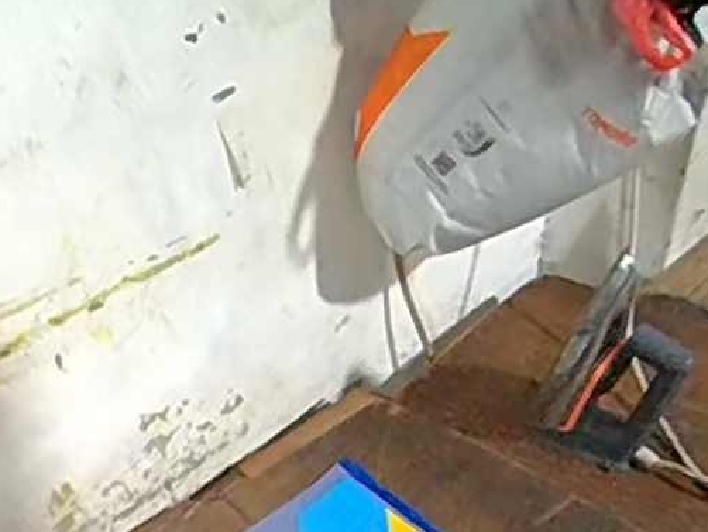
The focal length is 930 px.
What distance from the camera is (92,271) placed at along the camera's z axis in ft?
2.433

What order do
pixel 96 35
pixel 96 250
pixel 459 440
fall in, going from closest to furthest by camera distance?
pixel 96 35 → pixel 96 250 → pixel 459 440

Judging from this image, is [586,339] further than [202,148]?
Yes

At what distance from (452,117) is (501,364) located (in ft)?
1.163

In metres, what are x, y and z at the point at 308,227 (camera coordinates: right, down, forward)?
(-0.047, -0.037, 0.930)

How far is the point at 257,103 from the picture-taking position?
0.810 m

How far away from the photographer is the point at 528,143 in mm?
778

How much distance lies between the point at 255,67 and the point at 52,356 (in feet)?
0.968

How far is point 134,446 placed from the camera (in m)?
0.851

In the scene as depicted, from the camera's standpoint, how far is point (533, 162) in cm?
79.6

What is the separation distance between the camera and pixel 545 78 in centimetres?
74.6

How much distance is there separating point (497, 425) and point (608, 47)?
0.436 metres

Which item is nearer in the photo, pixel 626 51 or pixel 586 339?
pixel 626 51

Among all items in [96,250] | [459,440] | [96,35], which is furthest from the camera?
[459,440]

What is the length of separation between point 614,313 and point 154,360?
0.417 meters

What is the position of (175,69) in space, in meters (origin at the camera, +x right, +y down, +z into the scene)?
(-0.140, -0.152, 0.734)

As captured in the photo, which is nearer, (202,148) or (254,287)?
(202,148)

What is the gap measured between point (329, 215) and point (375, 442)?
0.806 feet

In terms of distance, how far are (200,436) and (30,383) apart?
0.233 meters

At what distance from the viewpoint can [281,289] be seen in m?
0.939

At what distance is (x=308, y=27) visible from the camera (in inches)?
32.64

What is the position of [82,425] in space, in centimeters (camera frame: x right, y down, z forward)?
(-23.9, 14.0, 79.3)

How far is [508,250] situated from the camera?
130.0cm
